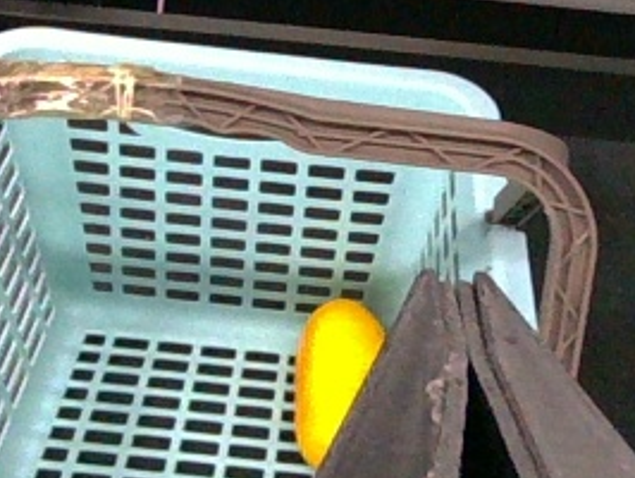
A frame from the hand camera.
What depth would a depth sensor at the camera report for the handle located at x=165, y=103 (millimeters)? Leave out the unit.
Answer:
291
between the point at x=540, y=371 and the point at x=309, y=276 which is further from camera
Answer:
point at x=309, y=276
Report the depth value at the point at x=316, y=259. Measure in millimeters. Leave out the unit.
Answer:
594
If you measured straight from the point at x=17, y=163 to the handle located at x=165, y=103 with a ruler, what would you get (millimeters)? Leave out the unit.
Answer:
275
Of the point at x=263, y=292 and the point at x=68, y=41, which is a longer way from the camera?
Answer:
point at x=263, y=292
